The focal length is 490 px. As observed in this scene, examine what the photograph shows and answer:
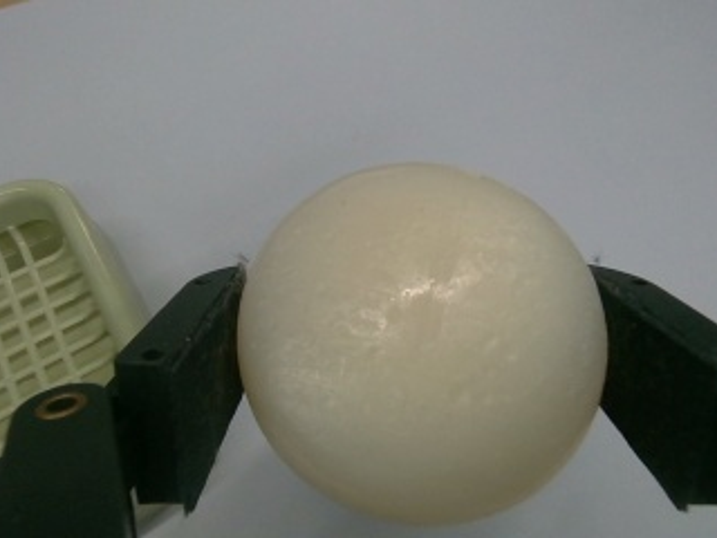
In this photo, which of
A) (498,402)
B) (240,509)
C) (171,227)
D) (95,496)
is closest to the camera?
(95,496)

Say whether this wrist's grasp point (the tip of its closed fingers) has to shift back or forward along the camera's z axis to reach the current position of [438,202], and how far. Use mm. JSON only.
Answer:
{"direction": "back", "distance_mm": 33}

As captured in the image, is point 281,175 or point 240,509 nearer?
point 240,509

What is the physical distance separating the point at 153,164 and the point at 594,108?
222 mm

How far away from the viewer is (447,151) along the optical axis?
233mm

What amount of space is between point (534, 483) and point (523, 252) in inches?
1.39

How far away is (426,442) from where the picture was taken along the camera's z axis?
0.069 meters

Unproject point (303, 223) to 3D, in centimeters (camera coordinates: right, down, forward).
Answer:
(-1.0, -0.8, 8.6)

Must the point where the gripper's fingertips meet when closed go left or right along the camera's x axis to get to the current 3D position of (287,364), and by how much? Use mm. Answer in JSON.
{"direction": "left", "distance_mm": 21}

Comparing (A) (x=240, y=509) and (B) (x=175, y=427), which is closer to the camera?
(B) (x=175, y=427)

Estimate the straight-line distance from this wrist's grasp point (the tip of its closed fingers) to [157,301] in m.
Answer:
0.116

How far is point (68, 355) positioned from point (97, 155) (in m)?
0.108

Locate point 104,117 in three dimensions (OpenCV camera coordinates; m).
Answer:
(-0.125, -0.075, 0.239)

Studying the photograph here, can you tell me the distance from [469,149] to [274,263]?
17.5cm

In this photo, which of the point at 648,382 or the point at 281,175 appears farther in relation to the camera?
the point at 281,175

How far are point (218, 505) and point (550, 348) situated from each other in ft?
0.408

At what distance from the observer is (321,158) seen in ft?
0.752

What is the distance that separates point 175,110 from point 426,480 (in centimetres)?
22.9

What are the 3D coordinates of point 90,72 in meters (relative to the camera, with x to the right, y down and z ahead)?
(-0.142, -0.104, 0.256)

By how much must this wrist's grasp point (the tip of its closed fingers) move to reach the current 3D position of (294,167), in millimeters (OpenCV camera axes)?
(-40, -55, 113)

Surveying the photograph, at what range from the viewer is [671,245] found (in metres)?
0.209

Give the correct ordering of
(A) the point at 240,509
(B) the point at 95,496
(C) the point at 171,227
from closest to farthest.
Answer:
(B) the point at 95,496, (A) the point at 240,509, (C) the point at 171,227

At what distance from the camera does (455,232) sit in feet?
0.254

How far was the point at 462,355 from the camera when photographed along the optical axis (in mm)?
71

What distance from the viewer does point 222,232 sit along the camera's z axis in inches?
8.11

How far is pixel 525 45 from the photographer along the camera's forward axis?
27.8 cm

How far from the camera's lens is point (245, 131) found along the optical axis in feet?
0.778
